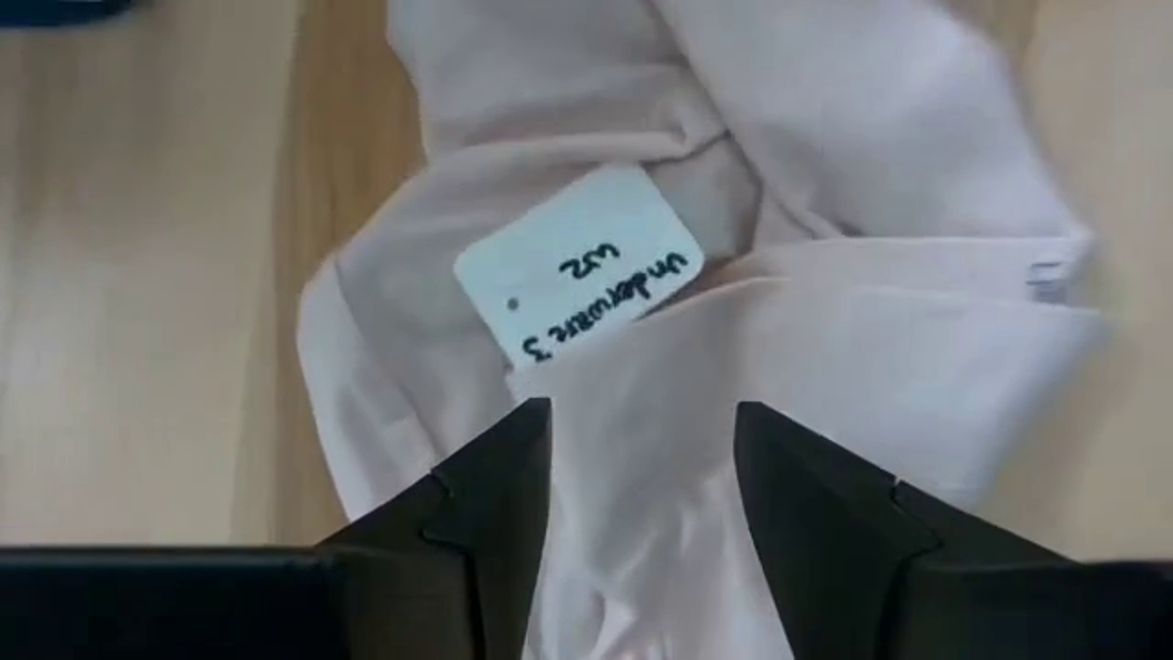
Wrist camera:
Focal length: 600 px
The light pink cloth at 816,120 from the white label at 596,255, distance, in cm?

About 5.8 cm

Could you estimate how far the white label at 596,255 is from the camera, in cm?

About 13.6 cm

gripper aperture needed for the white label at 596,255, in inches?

About 1.3 in

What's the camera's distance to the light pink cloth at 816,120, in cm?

About 13.4 cm

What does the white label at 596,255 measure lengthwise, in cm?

About 5.0 cm

